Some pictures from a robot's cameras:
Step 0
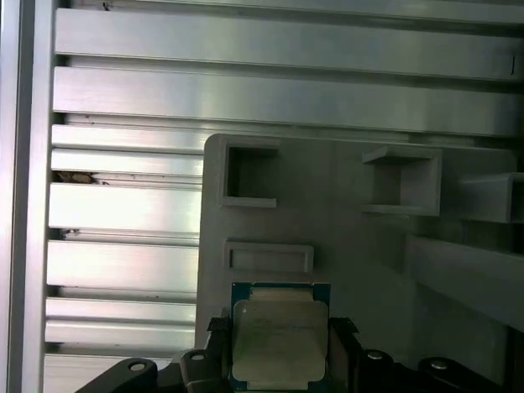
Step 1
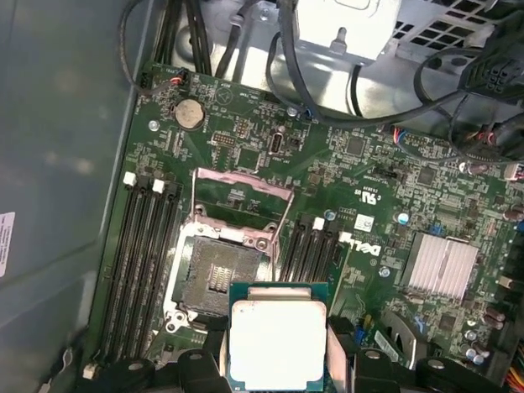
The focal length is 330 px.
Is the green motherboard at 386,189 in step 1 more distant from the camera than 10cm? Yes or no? yes
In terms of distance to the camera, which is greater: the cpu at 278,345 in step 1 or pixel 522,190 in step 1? pixel 522,190 in step 1
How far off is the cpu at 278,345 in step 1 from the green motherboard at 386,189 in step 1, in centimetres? 15.7cm
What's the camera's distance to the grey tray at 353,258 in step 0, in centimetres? 22.5cm
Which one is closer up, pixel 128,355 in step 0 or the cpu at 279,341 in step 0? the cpu at 279,341 in step 0
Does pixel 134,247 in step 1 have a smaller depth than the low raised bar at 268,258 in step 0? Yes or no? no
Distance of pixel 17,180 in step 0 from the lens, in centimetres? 22.3cm
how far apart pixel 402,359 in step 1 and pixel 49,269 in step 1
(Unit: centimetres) 21.6cm
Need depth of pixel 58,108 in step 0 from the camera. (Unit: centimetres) 22.5cm
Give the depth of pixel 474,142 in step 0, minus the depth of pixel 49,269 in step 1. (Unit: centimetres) 5.1cm
